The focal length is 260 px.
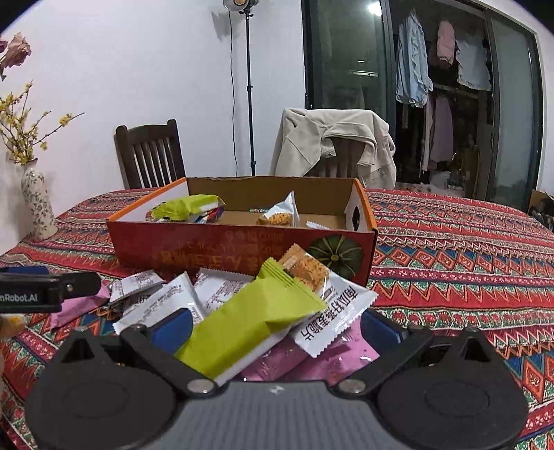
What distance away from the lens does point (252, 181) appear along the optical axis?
1.479 ft

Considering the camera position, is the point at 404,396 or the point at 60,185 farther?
the point at 60,185

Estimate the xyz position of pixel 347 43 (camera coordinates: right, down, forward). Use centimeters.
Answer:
(53.9, -159.2, 145.4)

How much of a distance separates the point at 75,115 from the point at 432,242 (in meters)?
0.997

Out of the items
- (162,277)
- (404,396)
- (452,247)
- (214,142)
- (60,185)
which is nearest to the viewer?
(404,396)

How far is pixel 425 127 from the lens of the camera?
2.407 m

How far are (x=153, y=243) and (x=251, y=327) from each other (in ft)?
0.676

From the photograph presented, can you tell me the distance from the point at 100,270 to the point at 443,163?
3810 millimetres

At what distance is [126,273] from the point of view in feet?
0.981

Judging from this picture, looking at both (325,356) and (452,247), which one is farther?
(452,247)

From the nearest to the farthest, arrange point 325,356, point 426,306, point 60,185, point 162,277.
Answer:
point 325,356 < point 426,306 < point 162,277 < point 60,185

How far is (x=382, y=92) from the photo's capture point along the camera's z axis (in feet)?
5.169

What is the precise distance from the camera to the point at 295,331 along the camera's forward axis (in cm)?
14.3

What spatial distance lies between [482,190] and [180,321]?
150.75 inches

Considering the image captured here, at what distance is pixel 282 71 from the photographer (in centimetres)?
151.7

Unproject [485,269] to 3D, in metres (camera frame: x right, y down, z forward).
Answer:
(0.294, 0.028, 0.276)

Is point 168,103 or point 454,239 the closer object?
point 454,239

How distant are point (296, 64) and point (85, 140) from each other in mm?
1533

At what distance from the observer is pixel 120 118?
2.467 ft

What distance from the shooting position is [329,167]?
1126 millimetres

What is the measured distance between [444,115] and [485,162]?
88.9 centimetres

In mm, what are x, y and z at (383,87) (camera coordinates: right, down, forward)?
(800, -1235, 1551)

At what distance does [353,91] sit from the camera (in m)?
1.665
